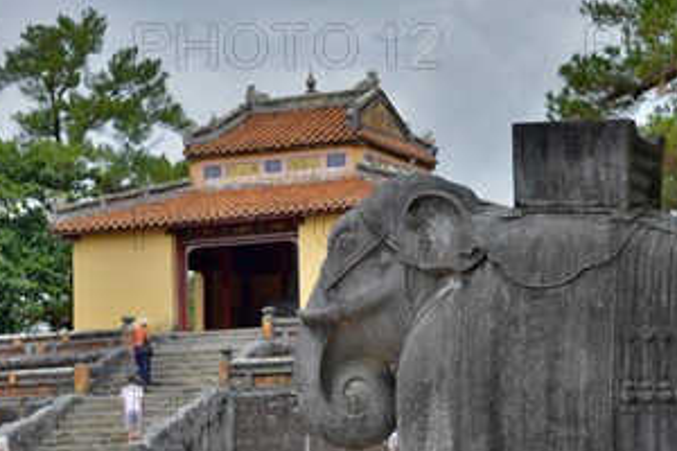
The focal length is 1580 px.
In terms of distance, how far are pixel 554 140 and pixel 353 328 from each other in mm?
1059

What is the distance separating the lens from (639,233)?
5.61 meters

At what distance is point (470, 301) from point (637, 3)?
569 inches

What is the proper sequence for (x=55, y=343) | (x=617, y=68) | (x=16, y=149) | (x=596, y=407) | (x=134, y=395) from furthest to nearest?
1. (x=16, y=149)
2. (x=55, y=343)
3. (x=134, y=395)
4. (x=617, y=68)
5. (x=596, y=407)

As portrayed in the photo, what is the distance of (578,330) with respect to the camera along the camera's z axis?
5478 mm

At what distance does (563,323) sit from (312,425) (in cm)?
121

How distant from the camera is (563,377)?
5456 millimetres

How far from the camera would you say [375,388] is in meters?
6.08

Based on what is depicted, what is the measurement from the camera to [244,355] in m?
28.9

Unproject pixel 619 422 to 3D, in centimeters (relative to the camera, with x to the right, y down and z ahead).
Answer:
(97, 68, 538)

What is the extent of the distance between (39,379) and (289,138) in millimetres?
9231

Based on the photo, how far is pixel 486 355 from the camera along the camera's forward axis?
5559mm

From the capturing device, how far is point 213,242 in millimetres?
34792

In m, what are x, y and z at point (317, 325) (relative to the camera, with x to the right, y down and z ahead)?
(-0.08, 0.39, 6.11)

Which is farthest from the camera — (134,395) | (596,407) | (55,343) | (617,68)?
(55,343)

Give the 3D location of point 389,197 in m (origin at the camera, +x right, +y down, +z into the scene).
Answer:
(0.19, -0.11, 6.03)

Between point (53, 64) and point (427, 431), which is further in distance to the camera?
point (53, 64)

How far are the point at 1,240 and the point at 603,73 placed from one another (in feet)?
67.9

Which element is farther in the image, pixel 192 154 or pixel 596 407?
pixel 192 154

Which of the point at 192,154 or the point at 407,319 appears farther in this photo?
the point at 192,154

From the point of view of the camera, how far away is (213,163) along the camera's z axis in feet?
119

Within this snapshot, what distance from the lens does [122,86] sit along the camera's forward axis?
4903cm

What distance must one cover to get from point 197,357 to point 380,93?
364 inches
